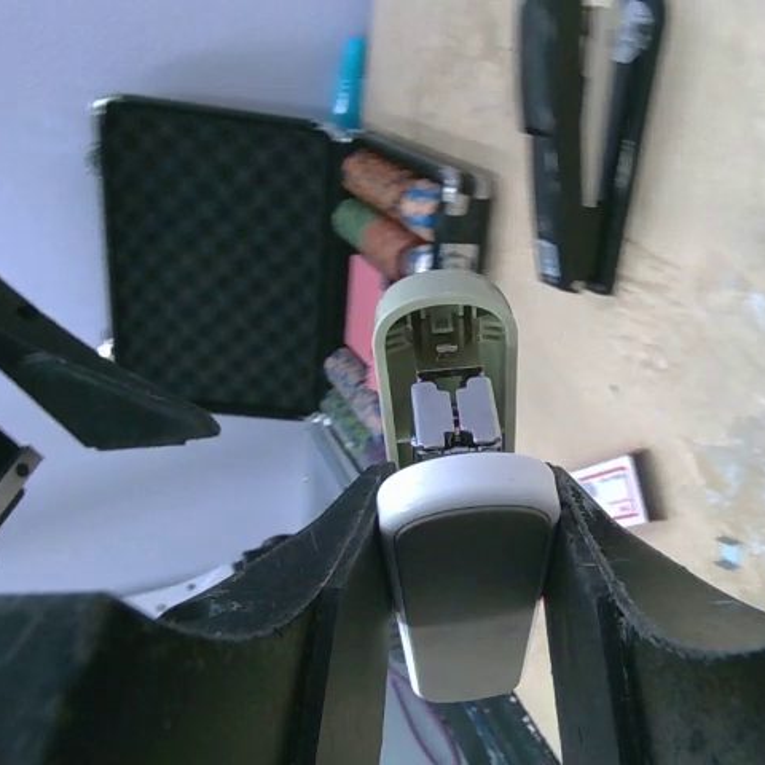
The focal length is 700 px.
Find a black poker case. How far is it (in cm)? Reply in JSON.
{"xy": [222, 176], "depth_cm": 62.5}
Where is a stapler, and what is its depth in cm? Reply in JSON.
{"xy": [574, 222], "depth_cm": 35.8}
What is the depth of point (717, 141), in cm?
31.4
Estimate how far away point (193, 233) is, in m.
0.644
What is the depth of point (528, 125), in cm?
33.9
